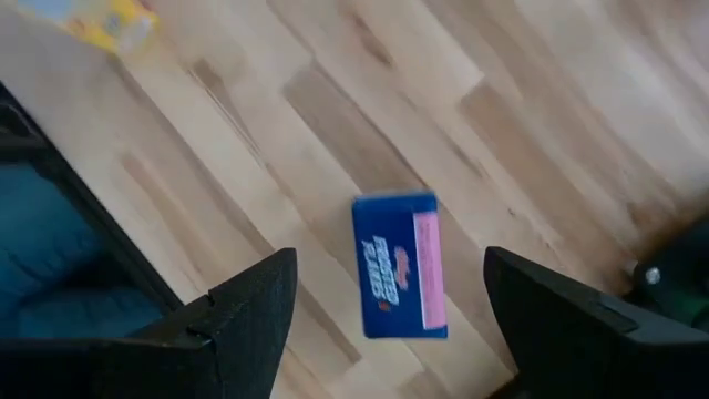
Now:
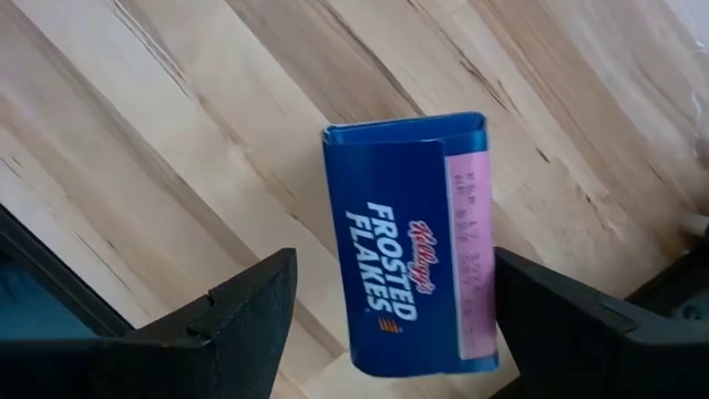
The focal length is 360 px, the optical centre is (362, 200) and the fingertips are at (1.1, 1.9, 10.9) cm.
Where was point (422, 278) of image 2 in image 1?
[402, 280]
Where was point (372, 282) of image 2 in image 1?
[375, 280]
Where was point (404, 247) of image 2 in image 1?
[392, 262]
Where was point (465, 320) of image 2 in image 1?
[426, 306]
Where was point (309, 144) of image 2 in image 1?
[342, 202]
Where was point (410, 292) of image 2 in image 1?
[395, 287]
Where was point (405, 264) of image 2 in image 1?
[392, 271]
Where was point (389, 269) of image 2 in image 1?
[384, 273]
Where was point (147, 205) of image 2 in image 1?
[225, 241]
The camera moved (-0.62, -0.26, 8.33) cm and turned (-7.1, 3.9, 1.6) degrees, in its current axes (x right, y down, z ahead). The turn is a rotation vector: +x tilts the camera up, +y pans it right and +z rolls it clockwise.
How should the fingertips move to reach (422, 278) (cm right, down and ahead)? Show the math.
Same point in image 1: (402, 280)
Lens distortion: small
Corrected for the turn = (402, 280) rotated by (7.1, -3.9, -1.6) degrees = (378, 233)
Parallax in y = 233 - 278 = -45 px
Pixels from centre = 233 - 200 = 33 px
Depth = (focal length * move down - pixels from centre * move ahead) / parallax = (360 * (-0.26) - 33 * 8.33) / (-45) = (-93.6 - 274.89) / (-45) = -368.49 / (-45) = 8.2 cm
Right of the camera = (x - centre x) * depth / focal length = (422 - 362) * 8.2 / 360 = 1.4 cm
Down from the camera = (y - centre y) * depth / focal length = (278 - 200) * 8.2 / 360 = 1.8 cm
Offset = (right, down, depth) - fingertips = (1.4, 1.8, 8.2) - (1.1, 1.9, 10.9) = (0.3, -0.1, -2.7) cm
Would closing now pinch that exact spot? maybe
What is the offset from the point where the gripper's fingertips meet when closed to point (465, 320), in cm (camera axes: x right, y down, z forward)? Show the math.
Same point in image 1: (426, 306)
Lens distortion: small
Corrected for the turn = (426, 306) rotated by (7.1, -3.9, -1.6) degrees = (402, 257)
Parallax in x = 402 - 465 = -63 px
Pixels from centre = 402 - 362 = 40 px
Depth = (focal length * move right - pixels from centre * move ahead) / parallax = (360 * (-0.62) - 40 * 8.33) / (-63) = (-223.2 - 333.2) / (-63) = -556.4 / (-63) = 8.8 cm
Right of the camera = (x - centre x) * depth / focal length = (465 - 362) * 8.8 / 360 = 2.5 cm
Down from the camera = (y - centre y) * depth / focal length = (320 - 200) * 8.8 / 360 = 2.9 cm
Offset = (right, down, depth) - fingertips = (2.5, 2.9, 8.8) - (1.1, 1.9, 10.9) = (1.4, 1.0, -2.1) cm
Would closing now pinch that exact spot? yes
